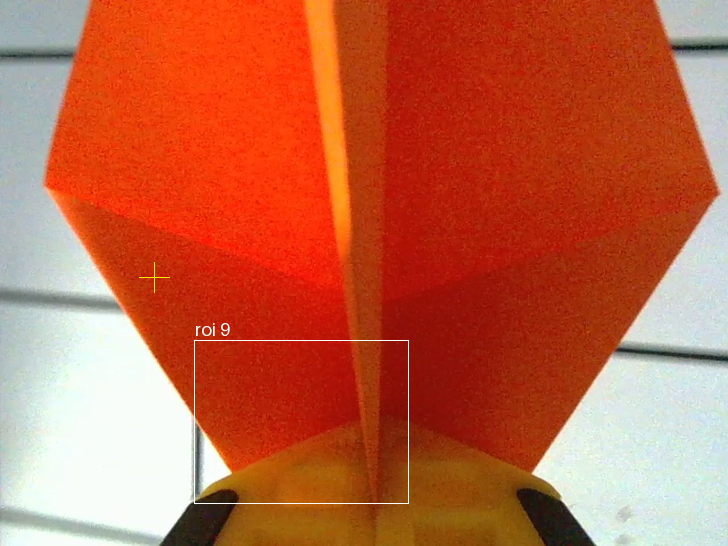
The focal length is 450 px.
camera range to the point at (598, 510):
15.9 centimetres
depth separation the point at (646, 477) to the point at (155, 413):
2.9 centimetres
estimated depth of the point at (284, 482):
6.8 centimetres
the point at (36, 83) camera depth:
18.2 centimetres
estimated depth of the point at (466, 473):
6.8 centimetres
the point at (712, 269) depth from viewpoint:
14.7 centimetres
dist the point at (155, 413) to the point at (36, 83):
14.4 centimetres
